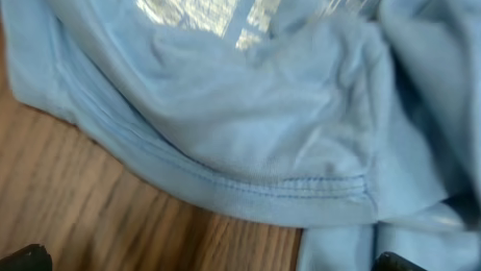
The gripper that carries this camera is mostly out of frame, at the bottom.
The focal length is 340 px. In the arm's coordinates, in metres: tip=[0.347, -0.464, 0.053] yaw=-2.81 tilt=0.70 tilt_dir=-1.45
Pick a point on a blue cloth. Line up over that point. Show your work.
Blue cloth: at (213, 59)
Going straight down, the gripper lands at: (189, 249)
Gap right in the image ≈ 0.006 m
Gap up in the image ≈ 0.077 m
Image right, in the arm's axes = (cos(yaw), sin(yaw)) = (cos(-2.81), sin(-2.81)) = (-0.946, -0.326)
Image up, in the arm's axes = (-sin(yaw), cos(yaw)) = (0.326, -0.946)
Move = gap right · image right + gap up · image up = 0.006 · (-0.946, -0.326) + 0.077 · (0.326, -0.946) = (0.019, -0.075) m
New position = tip + move = (0.347, -0.464) + (0.019, -0.075) = (0.366, -0.539) m
Distance to move = √(0.019² + (-0.075)²) = 0.077 m
Lined up already (within 0.02 m)? 0.077 ≥ 0.02, so no
